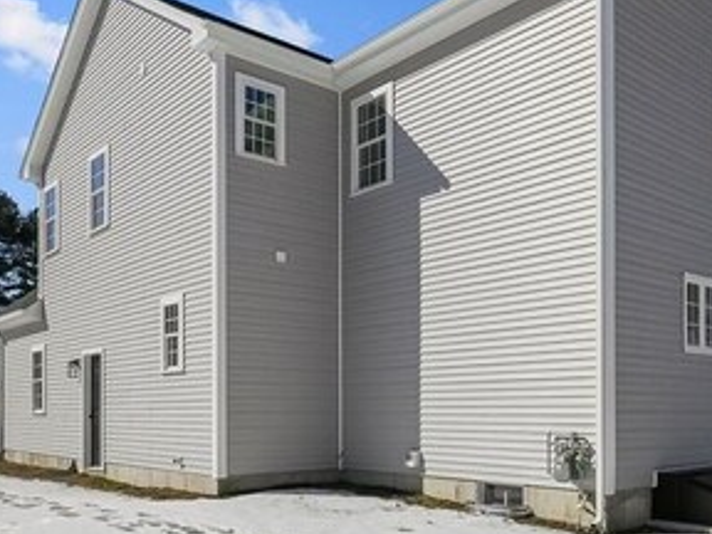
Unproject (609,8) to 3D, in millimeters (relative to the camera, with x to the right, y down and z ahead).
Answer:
(2843, -2871, 9076)

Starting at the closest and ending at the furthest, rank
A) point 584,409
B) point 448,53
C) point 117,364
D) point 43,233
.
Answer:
point 584,409
point 448,53
point 117,364
point 43,233

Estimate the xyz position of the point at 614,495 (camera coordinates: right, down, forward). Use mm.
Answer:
(2794, 2470, 8349)

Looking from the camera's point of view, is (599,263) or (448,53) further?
(448,53)

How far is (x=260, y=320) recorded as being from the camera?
11.8 meters

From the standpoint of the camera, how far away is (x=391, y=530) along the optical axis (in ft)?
27.4

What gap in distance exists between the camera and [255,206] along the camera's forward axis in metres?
12.0

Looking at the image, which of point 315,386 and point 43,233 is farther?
point 43,233

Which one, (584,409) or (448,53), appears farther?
(448,53)

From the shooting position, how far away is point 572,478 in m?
8.58

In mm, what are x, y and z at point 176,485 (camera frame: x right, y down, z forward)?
(-2613, 3250, 12177)

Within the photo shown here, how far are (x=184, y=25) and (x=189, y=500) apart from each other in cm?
700

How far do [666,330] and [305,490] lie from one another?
545 centimetres

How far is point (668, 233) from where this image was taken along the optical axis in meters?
9.62

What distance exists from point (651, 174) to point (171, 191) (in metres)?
7.32

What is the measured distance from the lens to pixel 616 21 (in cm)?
922

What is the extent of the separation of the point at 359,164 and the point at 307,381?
3431mm

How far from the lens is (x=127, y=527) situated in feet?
28.7

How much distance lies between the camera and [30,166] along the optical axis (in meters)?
18.9

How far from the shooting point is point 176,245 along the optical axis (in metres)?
12.8

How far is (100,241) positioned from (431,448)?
8079mm

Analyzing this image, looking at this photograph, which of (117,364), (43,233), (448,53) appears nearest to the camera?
(448,53)

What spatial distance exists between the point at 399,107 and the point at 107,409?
744 centimetres
